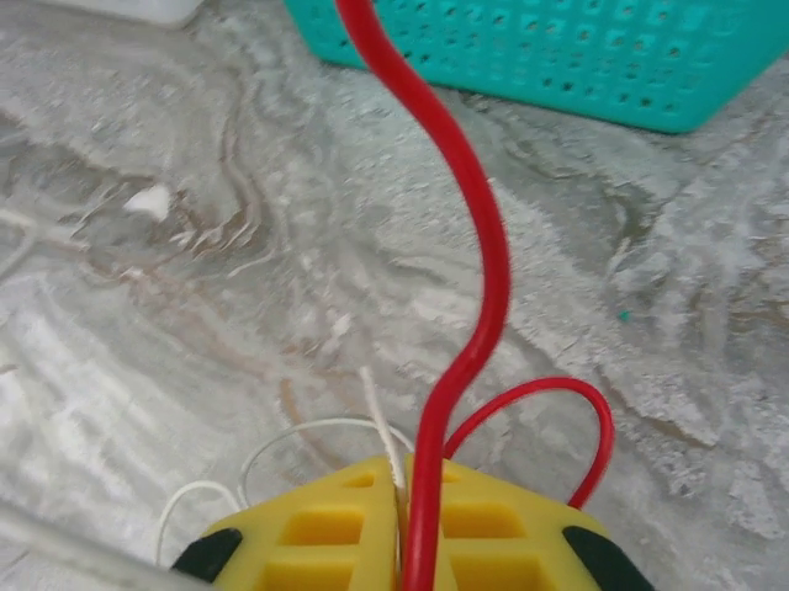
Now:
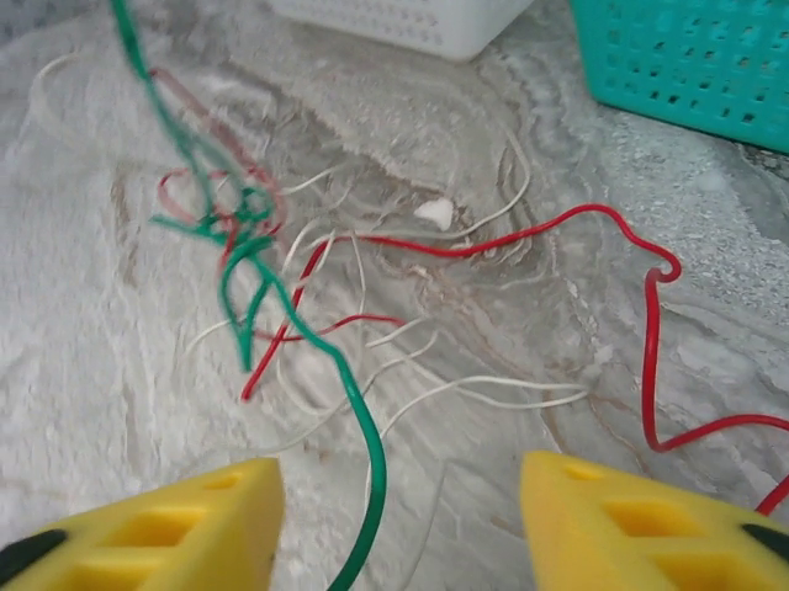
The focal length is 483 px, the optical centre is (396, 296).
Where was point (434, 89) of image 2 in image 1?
[143, 60]
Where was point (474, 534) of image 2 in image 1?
hidden
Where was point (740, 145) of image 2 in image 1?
[455, 92]
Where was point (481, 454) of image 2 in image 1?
[217, 472]
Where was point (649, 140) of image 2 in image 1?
[373, 95]
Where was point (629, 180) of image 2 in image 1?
[356, 137]
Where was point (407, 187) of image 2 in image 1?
[115, 178]
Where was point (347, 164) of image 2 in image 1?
[36, 159]
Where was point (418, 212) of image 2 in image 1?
[129, 205]
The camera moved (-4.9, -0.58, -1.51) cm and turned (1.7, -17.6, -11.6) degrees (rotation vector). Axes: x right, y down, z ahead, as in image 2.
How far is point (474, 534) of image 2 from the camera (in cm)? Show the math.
Same point in image 1: hidden, so can't triangulate
Depth ~ 15.7 cm
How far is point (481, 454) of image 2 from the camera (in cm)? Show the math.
Same point in image 1: (217, 472)
Lens distortion: small
With the camera's turn undone = (217, 472) rotated by (-1.7, 17.6, 11.6) degrees = (341, 452)
Shift in x = 341 - 481 = -140 px
Pixels from centre = 341 - 396 = -55 px
Depth = (focal length * move right - pixels from centre * move ahead) / shift = (483 * (-4.9) - (-55) * (-1.51)) / (-140) = (-2366.7 - 83.05) / (-140) = -2449.75 / (-140) = 17.5 cm
